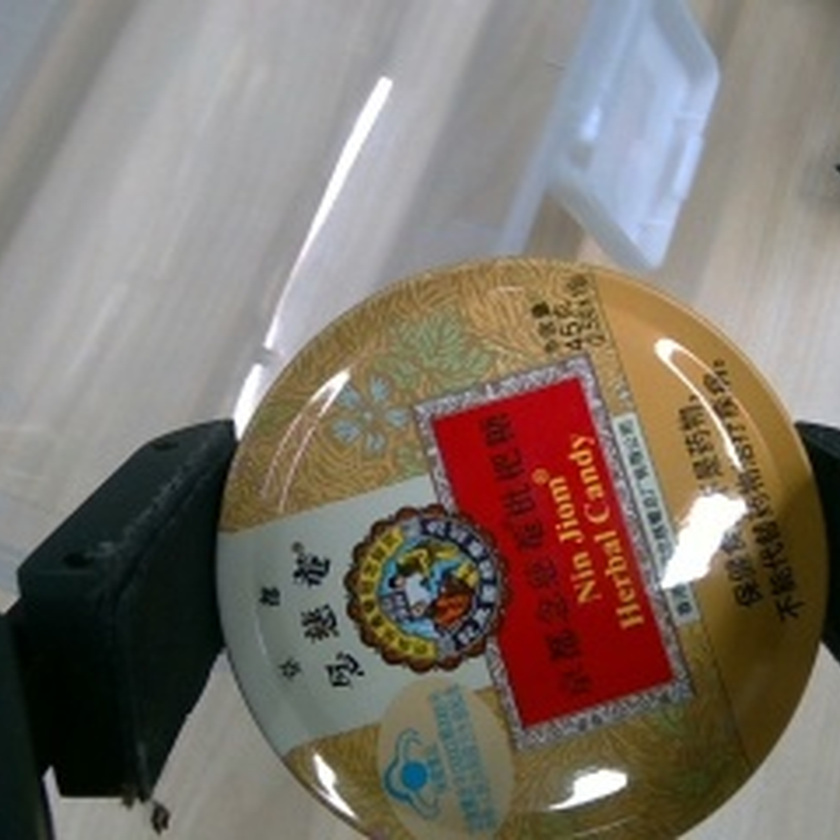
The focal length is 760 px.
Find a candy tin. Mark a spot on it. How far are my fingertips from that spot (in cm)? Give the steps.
Where the fingertips would meet: at (509, 471), depth ≈ 11.4 cm
Candy tin: at (523, 540), depth ≈ 8.1 cm
Ahead = object depth - fingertip depth = 8.1 - 11.4 = -3.3 cm
Right of the fingertips ≈ -0.1 cm
Down from the fingertips ≈ 0.5 cm
Straight-line distance = √(ahead² + right² + down²) = √((-3.3)² + (-0.1)² + 0.5²) = 3.3 cm
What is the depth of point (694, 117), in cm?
21.4
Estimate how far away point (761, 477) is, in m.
0.082
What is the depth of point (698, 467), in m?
0.082
